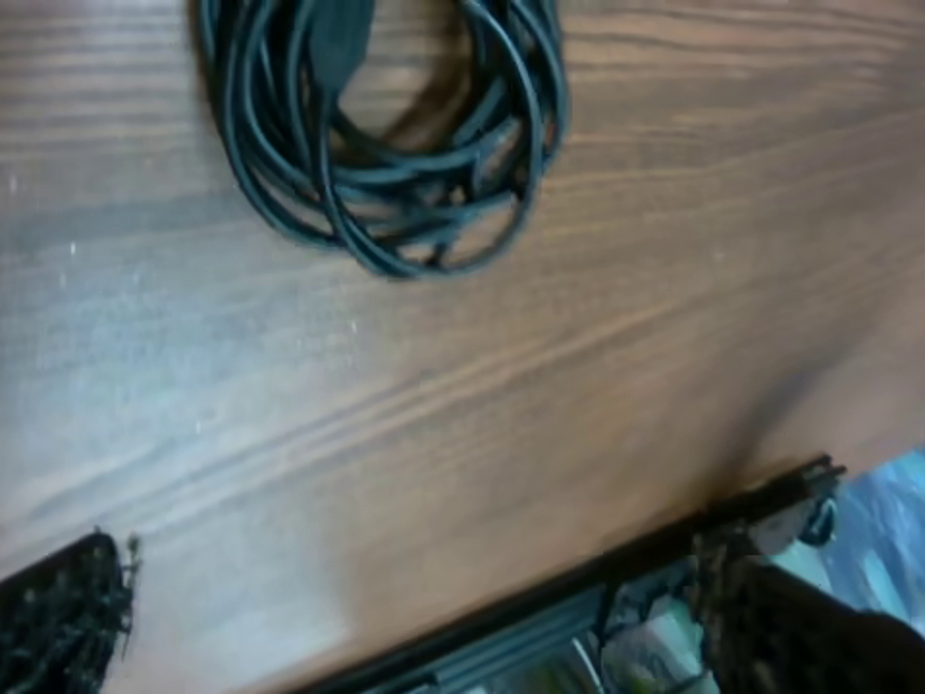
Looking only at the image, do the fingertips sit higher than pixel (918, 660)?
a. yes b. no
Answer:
a.
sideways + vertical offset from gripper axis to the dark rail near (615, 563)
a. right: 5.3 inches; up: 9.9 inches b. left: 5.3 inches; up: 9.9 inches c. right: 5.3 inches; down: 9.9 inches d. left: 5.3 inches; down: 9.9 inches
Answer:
c.
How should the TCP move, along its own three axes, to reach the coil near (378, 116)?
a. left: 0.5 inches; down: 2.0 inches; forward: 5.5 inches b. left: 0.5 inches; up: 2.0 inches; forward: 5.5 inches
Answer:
b.
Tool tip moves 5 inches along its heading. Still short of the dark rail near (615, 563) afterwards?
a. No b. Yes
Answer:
b.
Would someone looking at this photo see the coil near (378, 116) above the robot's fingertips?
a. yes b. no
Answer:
a.
